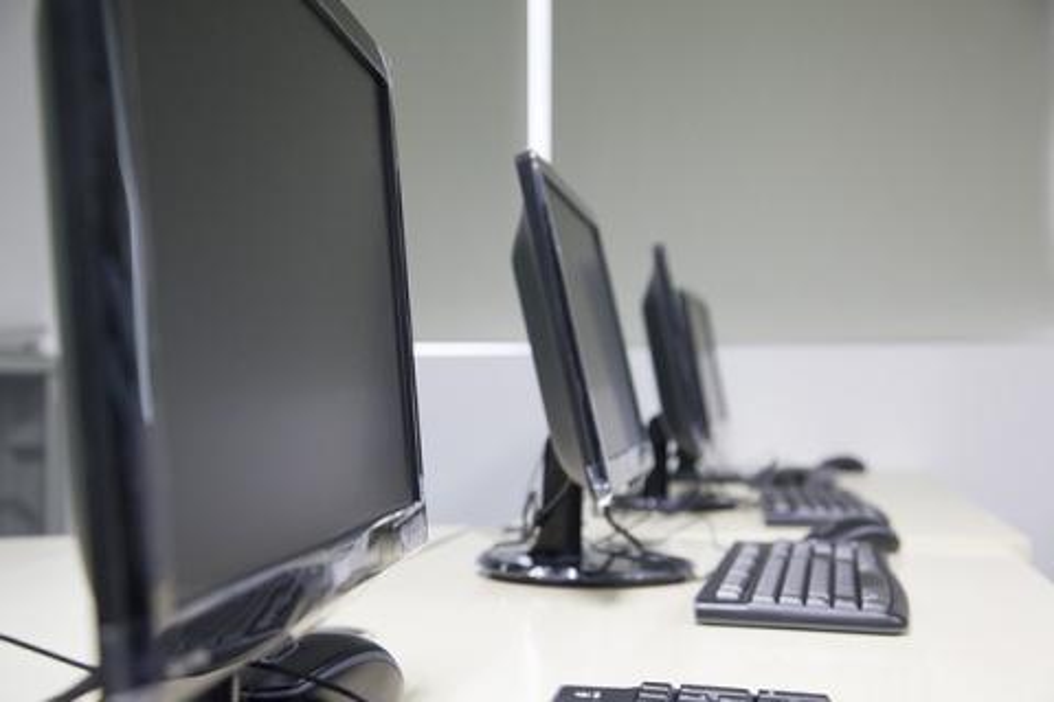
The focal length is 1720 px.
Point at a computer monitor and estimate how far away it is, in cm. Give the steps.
Position in the image: (574, 393)
Endpoints: (543, 161), (591, 582)
Span in the image = sqrt((591 - 543)**2 + (582 - 161)**2) = 424 px
Physical span ~ 37.0 cm
Distance from the camera = focal length * physical span / span in the image = 1720 * 37.0 / 424 = 150.1 cm
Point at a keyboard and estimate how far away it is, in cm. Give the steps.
Position in the image: (804, 589)
Endpoints: (703, 584), (905, 595)
Span in the image = sqrt((905 - 703)**2 + (595 - 584)**2) = 202 px
Physical span ~ 16.4 cm
Distance from the camera = focal length * physical span / span in the image = 1720 * 16.4 / 202 = 139.6 cm
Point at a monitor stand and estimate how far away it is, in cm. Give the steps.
Position in the image: (572, 549)
Endpoints: (492, 547), (690, 578)
Span in the image = sqrt((690 - 492)**2 + (578 - 547)**2) = 200 px
Physical span ~ 18.2 cm
Distance from the camera = focal length * physical span / span in the image = 1720 * 18.2 / 200 = 156.5 cm
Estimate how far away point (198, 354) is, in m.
0.937
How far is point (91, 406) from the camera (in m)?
0.845
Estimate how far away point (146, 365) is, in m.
0.854
